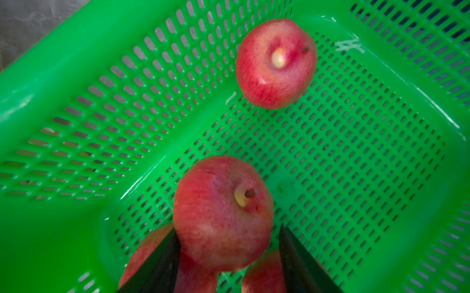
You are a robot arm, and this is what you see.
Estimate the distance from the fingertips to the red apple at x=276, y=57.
approx. 11.1 cm
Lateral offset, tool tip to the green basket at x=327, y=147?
9.0 cm to the right
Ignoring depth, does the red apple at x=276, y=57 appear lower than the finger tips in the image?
no
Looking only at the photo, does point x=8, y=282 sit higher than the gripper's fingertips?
no
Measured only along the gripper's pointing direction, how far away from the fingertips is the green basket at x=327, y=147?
approx. 7.4 cm
